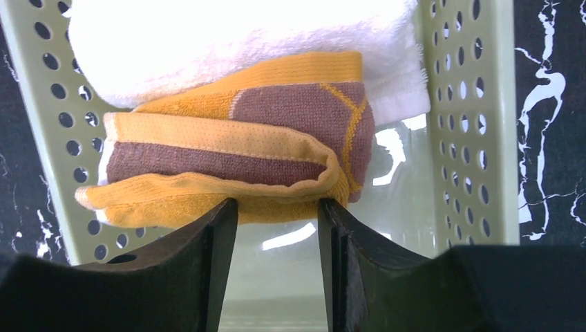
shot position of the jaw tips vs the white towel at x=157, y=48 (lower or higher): lower
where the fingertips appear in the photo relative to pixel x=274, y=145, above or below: below
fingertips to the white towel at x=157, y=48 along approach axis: 2.2 inches
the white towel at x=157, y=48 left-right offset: 2.2 inches to the left
